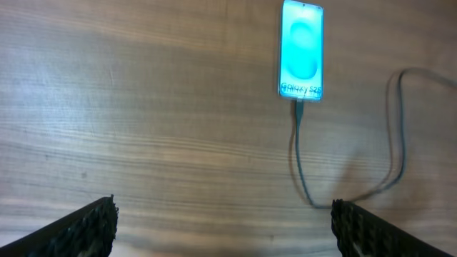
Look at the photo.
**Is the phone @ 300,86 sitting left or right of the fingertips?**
right

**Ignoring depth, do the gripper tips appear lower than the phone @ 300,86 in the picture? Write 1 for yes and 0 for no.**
1

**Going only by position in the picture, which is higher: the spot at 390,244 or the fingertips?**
the fingertips

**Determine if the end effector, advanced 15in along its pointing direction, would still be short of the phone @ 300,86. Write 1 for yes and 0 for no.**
0

